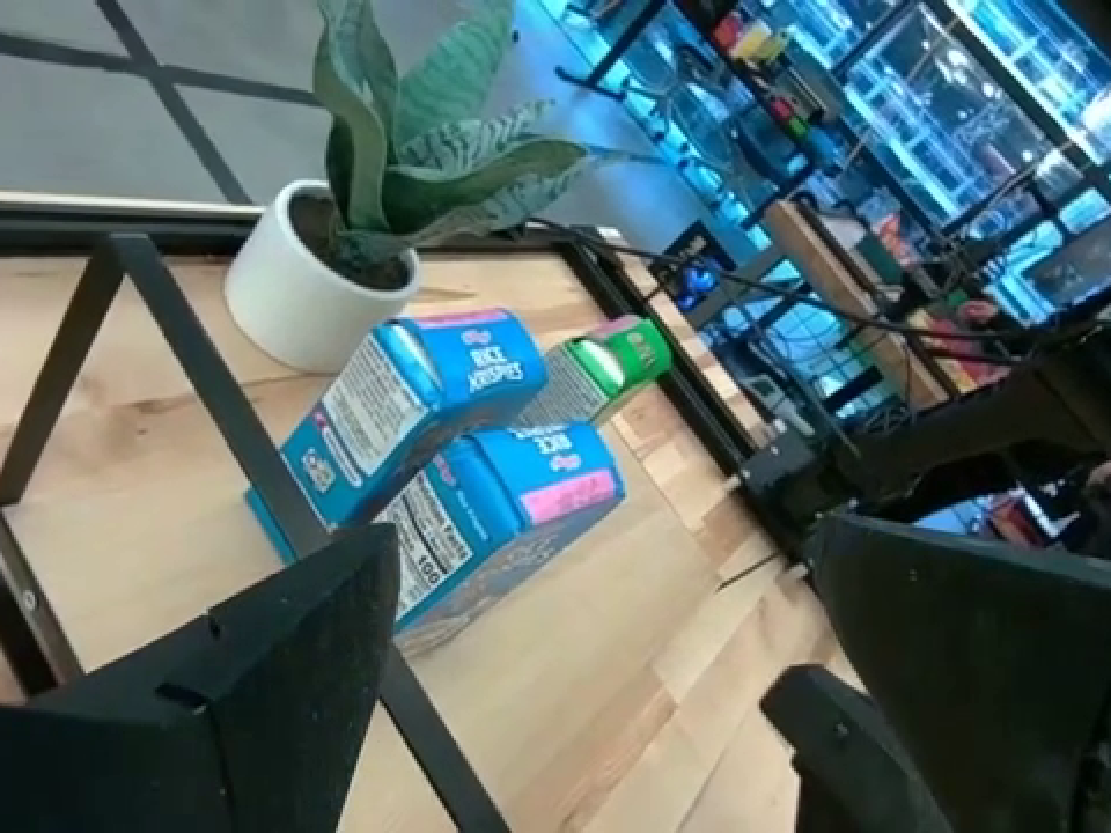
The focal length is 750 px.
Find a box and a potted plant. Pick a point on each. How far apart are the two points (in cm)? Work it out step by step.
Box: pixel (609, 359), depth ≈ 35.2 cm
Potted plant: pixel (295, 281), depth ≈ 42.2 cm
Gap across the image ≈ 17.8 cm
Depth gap = 42.2 - 35.2 = 7.0 cm
Total distance = √(gap across the image² + depth gap²) = √(17.8² + 7.0²) = 19.1 cm
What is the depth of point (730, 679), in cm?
56.7
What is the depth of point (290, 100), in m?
2.408
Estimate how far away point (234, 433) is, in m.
0.176
